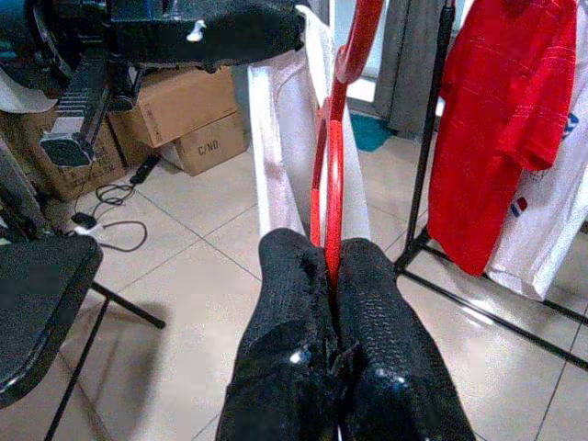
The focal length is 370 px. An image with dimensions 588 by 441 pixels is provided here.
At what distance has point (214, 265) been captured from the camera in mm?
1126

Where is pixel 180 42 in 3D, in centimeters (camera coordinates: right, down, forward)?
(-4.3, -6.6, 14.1)

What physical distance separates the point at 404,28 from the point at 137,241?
1.207 m

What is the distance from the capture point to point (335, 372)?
61mm

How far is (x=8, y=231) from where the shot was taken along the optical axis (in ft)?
3.778

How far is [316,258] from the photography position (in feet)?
0.269

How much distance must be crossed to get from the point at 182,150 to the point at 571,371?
1363mm

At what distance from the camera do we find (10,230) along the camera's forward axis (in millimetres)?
1150

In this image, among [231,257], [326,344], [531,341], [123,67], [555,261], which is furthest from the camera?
[231,257]

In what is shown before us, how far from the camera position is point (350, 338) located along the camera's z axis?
6.4 centimetres

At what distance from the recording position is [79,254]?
780mm

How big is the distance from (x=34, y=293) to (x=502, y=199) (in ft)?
2.985

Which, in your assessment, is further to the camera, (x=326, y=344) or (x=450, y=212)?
(x=450, y=212)

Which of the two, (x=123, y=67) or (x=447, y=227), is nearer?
(x=123, y=67)

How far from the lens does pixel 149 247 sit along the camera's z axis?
4.039 feet

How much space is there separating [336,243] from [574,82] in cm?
70.2

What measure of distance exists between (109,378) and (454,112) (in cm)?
101.2

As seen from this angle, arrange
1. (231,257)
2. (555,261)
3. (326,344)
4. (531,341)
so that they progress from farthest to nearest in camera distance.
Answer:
1. (231,257)
2. (531,341)
3. (555,261)
4. (326,344)

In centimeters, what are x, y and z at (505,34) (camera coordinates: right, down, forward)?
(36.5, -31.4, 63.4)

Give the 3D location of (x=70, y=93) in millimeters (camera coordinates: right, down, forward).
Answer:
(-82, -46, 136)

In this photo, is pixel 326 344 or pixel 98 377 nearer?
pixel 326 344

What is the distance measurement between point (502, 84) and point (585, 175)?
0.199m

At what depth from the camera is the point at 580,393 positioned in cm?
77.2
